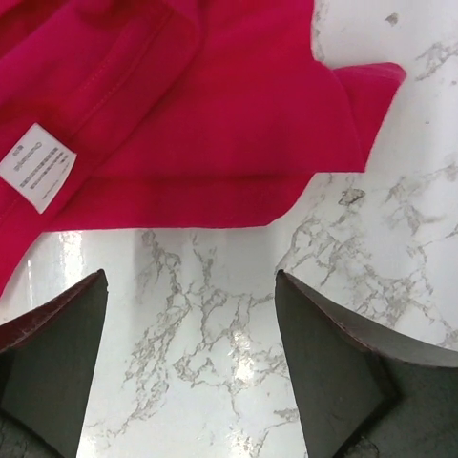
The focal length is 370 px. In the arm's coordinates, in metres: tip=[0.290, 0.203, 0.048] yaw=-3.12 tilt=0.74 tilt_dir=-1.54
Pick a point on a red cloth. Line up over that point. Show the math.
Red cloth: at (197, 110)
Going straight down, the gripper lands at: (191, 263)
Error right in the picture ≈ 0.005 m
Error up in the picture ≈ 0.070 m
Picture right, in the arm's axes = (cos(yaw), sin(yaw)) = (cos(-3.12), sin(-3.12)) = (-1.000, -0.022)
Picture up, in the arm's axes = (-sin(yaw), cos(yaw)) = (0.022, -1.000)
Move = error right × picture right + error up × picture up = 0.005 × (-1.000, -0.022) + 0.070 × (0.022, -1.000) = (-0.003, -0.070) m
New position = tip + move = (0.290, 0.203) + (-0.003, -0.070) = (0.287, 0.133) m
Length of the move = √((-0.003)² + (-0.070)²) = 0.070 m
Lined up before moving (within 0.02 m)? 0.070 ≥ 0.02, so no
